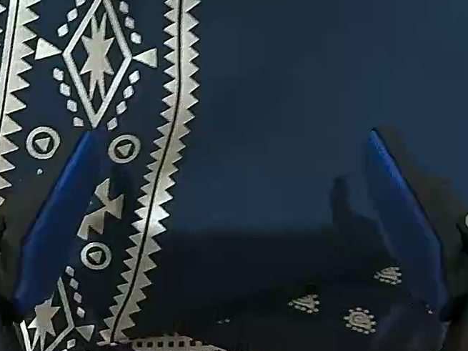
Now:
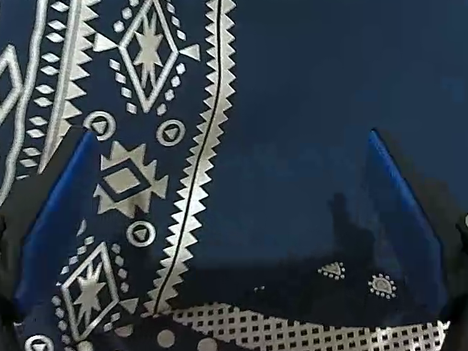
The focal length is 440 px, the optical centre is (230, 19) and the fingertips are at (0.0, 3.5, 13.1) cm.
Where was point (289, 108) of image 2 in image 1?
[259, 118]
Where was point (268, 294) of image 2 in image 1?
[233, 327]
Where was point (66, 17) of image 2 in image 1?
[3, 21]
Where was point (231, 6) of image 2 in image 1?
[194, 2]
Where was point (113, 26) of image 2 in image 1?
[57, 29]
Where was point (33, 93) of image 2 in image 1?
out of view
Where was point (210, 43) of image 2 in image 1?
[169, 46]
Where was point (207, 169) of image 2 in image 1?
[167, 186]
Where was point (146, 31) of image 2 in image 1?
[95, 34]
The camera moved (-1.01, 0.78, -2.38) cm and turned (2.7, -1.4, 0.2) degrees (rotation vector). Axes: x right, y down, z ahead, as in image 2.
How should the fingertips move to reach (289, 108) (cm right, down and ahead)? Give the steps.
Match in image 1: (259, 118)
Lens distortion: small
With the camera's turn undone = (259, 118) rotated by (-2.7, 1.4, -0.2) degrees = (271, 140)
Parallax in y = 140 - 108 = 32 px
Pixels from centre = 140 - 19 = 121 px
Depth = (focal length * move down - pixels from centre * move ahead) / parallax = (440 * 0.78 - 121 * (-2.38)) / 32 = (343.2 - (-287.98)) / 32 = 631.18 / 32 = 19.7 cm
Right of the camera = (x - centre x) * depth / focal length = (289 - 230) * 19.7 / 440 = 2.6 cm
Down from the camera = (y - centre y) * depth / focal length = (108 - 19) * 19.7 / 440 = 4.0 cm
From the fingertips = (right, down, depth) - fingertips = (2.6, 4.0, 19.7) - (0.0, 3.5, 13.1) = (2.6, 0.5, 6.6) cm
Between the fingers? no
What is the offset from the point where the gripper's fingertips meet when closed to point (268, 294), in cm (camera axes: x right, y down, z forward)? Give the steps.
Match in image 1: (233, 327)
Lens distortion: too large to triangulate
Estimated depth: about 14.4 cm
Right of the camera: about 1.4 cm
Down from the camera: about 10.5 cm
From the fingertips = (right, down, depth) - fingertips = (1.4, 10.5, 14.4) - (0.0, 3.5, 13.1) = (1.4, 7.0, 1.3) cm
Between the fingers? no
